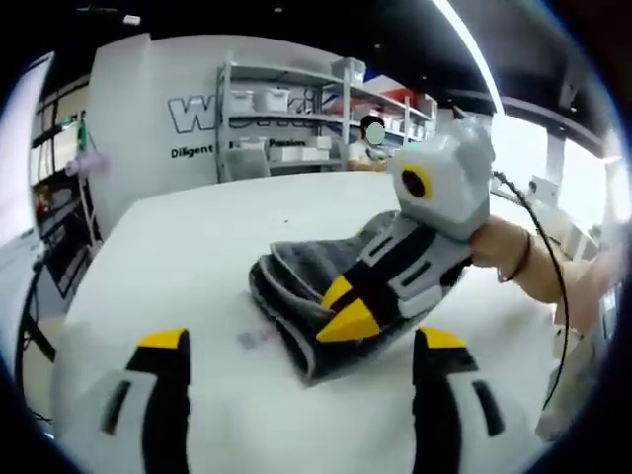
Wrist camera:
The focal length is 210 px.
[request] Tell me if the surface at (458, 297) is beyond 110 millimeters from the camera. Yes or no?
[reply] Yes.
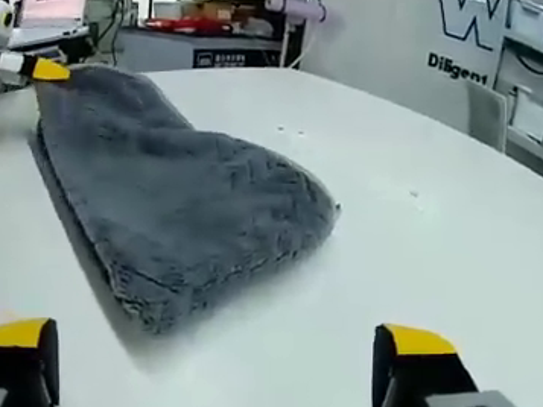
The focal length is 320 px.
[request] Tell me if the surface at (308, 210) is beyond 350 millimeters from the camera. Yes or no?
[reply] No.
